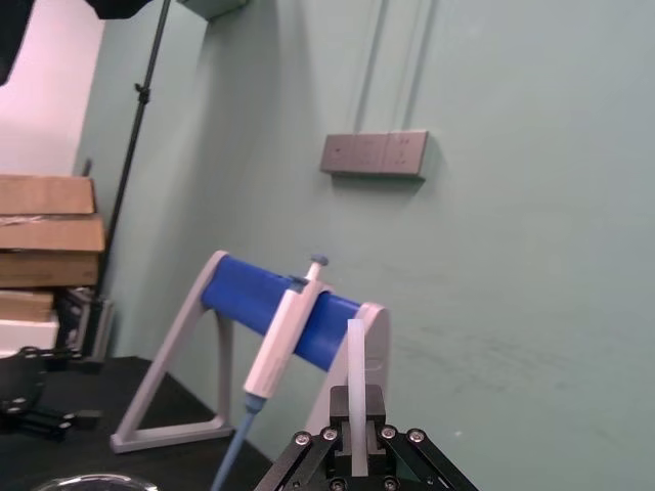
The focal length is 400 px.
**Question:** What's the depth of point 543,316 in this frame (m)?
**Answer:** About 0.62 meters.

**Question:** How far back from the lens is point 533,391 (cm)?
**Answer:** About 62 centimeters.

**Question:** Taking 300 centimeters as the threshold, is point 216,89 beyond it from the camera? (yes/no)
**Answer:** No.

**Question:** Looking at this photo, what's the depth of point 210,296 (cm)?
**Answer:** About 53 centimeters.

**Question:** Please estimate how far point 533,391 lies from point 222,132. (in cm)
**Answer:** About 115 centimeters.

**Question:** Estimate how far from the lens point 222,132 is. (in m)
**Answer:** About 1.32 meters.

